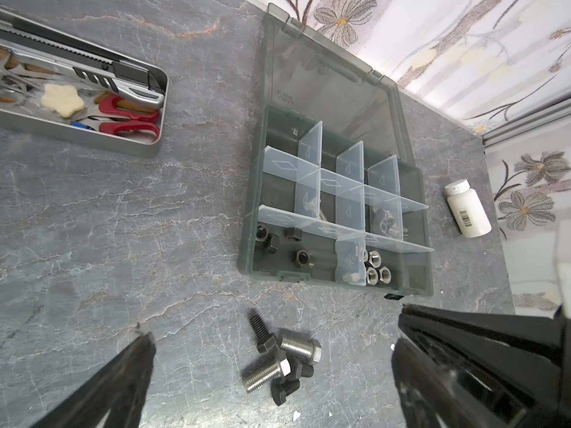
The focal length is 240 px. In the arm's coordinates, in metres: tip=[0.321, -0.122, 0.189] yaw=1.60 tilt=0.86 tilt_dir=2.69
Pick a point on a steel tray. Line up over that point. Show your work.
Steel tray: pixel (33, 125)
Going straight down, the gripper lands at: (188, 308)
Error right in the picture ≈ -0.143 m
Error up in the picture ≈ 0.144 m
Picture right, in the arm's axes = (cos(yaw), sin(yaw)) = (cos(1.60), sin(1.60)) = (-0.029, 1.000)
Picture up, in the arm's axes = (-sin(yaw), cos(yaw)) = (-1.000, -0.029)
Move = error right × picture right + error up × picture up = -0.143 × (-0.029, 1.000) + 0.144 × (-1.000, -0.029) = (-0.140, -0.147) m
Target = tip + move = (0.321, -0.122) + (-0.140, -0.147) = (0.181, -0.269) m
Distance to move = √((-0.140)² + (-0.147)²) = 0.203 m
Lined up to begin with (within 0.02 m)? 0.203 ≥ 0.02, so no
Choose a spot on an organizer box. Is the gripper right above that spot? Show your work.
Organizer box: pixel (247, 222)
Going straight down, the gripper lands at: (188, 308)
Error right in the picture ≈ 0.050 m
Error up in the picture ≈ 0.084 m
Picture right, in the arm's axes = (cos(yaw), sin(yaw)) = (cos(1.60), sin(1.60)) = (-0.029, 1.000)
Picture up, in the arm's axes = (-sin(yaw), cos(yaw)) = (-1.000, -0.029)
Move = error right × picture right + error up × picture up = 0.050 × (-0.029, 1.000) + 0.084 × (-1.000, -0.029) = (-0.085, 0.048) m
Target = tip + move = (0.321, -0.122) + (-0.085, 0.048) = (0.236, -0.074) m
Distance to move = √((-0.085)² + 0.048²) = 0.098 m
Lined up (within 0.02 m)? 0.098 ≥ 0.02, so no
